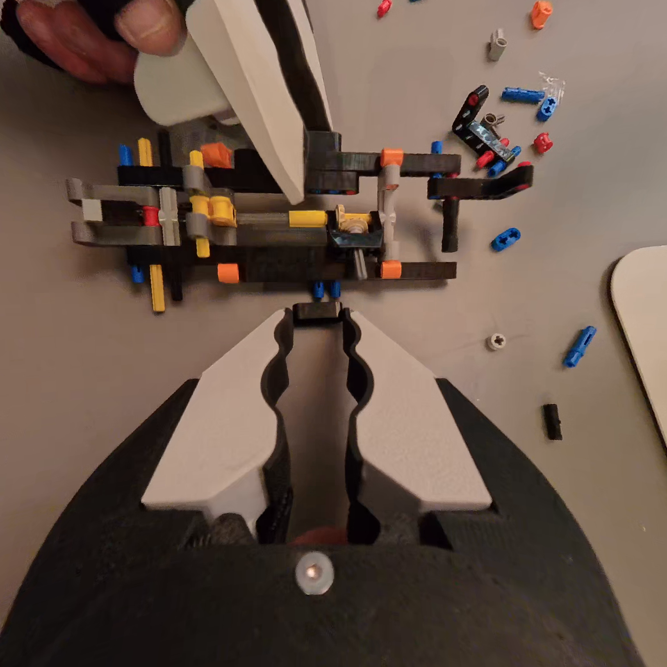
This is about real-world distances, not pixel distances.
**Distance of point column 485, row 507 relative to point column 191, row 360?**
125 mm.

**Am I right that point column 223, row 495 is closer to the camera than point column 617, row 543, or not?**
Yes.

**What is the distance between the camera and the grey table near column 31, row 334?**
138 mm.

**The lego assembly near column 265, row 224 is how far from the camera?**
147 mm.

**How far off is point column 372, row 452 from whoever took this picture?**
72 mm.

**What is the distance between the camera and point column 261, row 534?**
129 mm.

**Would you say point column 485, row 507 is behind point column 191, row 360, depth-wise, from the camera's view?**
No.

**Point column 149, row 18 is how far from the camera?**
109 mm.

